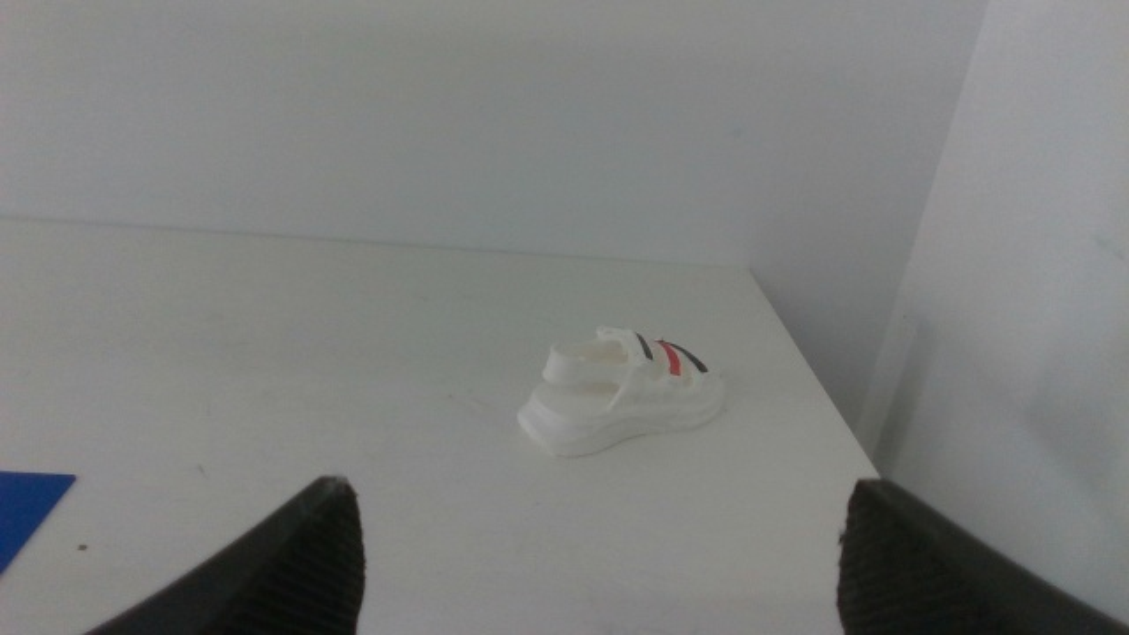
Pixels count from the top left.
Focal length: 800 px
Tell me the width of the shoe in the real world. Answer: 0.061 m
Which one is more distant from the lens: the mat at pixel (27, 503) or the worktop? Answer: the worktop
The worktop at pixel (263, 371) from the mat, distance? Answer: 0.137 m
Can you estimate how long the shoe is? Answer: 0.111 m
